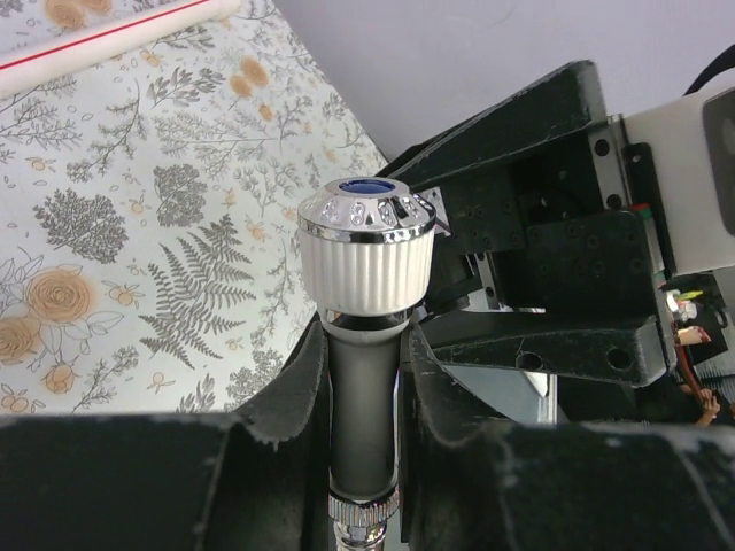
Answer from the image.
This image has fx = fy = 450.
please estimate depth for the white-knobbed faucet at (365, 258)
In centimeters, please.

11.1 centimeters

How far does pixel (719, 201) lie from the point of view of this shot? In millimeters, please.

146 millimeters

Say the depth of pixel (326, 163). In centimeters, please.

60.0 centimeters

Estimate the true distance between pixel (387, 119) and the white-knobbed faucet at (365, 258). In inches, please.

27.2 inches

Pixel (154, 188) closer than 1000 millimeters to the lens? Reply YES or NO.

YES

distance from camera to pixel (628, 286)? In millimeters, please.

161 millimeters

